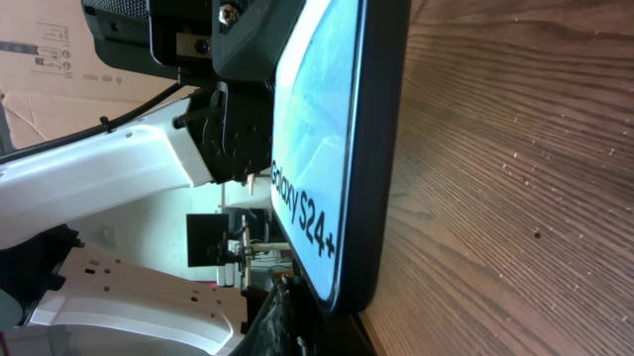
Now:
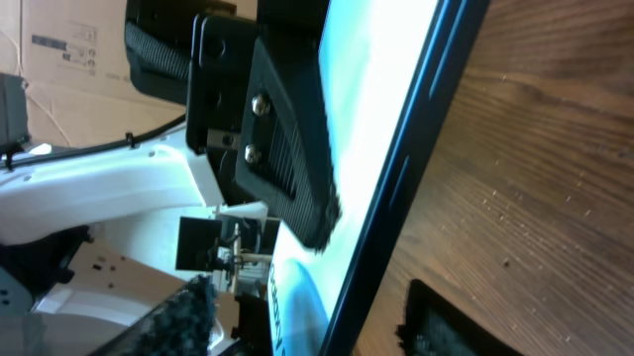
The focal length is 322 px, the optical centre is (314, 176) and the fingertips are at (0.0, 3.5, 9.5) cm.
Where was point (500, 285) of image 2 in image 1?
[531, 260]
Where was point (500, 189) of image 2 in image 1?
[523, 150]
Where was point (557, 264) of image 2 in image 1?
[602, 231]
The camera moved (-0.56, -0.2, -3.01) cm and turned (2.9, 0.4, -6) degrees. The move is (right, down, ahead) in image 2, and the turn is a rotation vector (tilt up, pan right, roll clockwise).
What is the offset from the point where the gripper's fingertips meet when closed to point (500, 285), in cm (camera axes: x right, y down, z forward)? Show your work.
Match in image 1: (531, 260)
Lens distortion: small
Without the rotation = (531, 260) rotated by (-2.9, -0.4, 6) degrees = (520, 300)
Parallax in x = 520 − 500 = 20 px
Pixels from centre = 520 − 314 = 206 px
Depth = (focal length × move right − pixels from centre × move ahead) / parallax = (322 × (-0.56) − 206 × (-3.01)) / 20 = (-180.32 − (-620.06)) / 20 = 439.74 / 20 = 22.0 cm
Right of the camera ≈ 12.9 cm
Down from the camera ≈ 7.6 cm
From the fingertips = (right, down, depth) − fingertips = (12.9, 7.6, 22.0) − (0.0, 3.5, 9.5) = (12.9, 4.1, 12.5) cm
Would the fingertips close on that exact spot? no
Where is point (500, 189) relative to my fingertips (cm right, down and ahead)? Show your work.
Match in image 1: (523, 150)
Lens distortion: small
Without the rotation = (523, 150) rotated by (-2.9, -0.4, 6) degrees = (520, 188)
Parallax in x = 520 − 500 = 20 px
Pixels from centre = 520 − 314 = 206 px
Depth = (focal length × move right − pixels from centre × move ahead) / parallax = (322 × (-0.56) − 206 × (-3.01)) / 20 = (-180.32 − (-620.06)) / 20 = 439.74 / 20 = 22.0 cm
Right of the camera ≈ 12.9 cm
Down from the camera ≈ 0.9 cm
From the fingertips = (right, down, depth) − fingertips = (12.9, 0.9, 22.0) − (0.0, 3.5, 9.5) = (12.9, -2.6, 12.5) cm
Would the fingertips close on that exact spot? no
